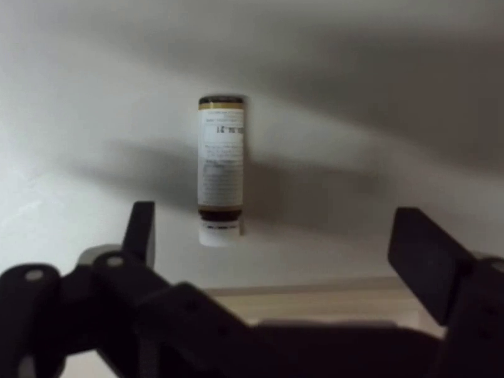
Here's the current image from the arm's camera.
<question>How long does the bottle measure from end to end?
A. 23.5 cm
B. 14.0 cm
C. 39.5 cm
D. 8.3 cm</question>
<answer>D</answer>
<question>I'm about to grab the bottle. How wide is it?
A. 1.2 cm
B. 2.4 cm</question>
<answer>B</answer>
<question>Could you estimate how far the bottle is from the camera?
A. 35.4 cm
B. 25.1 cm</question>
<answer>B</answer>
